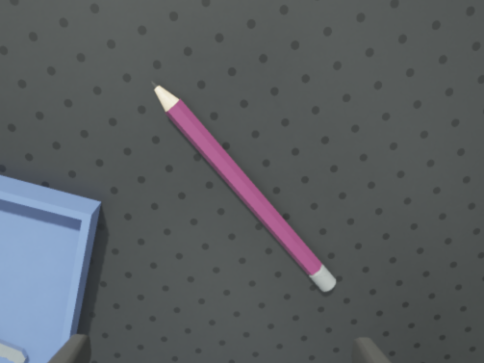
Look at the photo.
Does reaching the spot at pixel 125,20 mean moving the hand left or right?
Left.
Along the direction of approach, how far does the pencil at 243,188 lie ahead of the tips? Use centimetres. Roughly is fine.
Roughly 6 centimetres.
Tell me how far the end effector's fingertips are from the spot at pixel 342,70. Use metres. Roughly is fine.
approx 0.11 metres
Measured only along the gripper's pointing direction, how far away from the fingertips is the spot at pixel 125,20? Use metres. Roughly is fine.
The spot at pixel 125,20 is 0.06 metres ahead.
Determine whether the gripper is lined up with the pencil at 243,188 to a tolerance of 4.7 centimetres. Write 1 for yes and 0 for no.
1
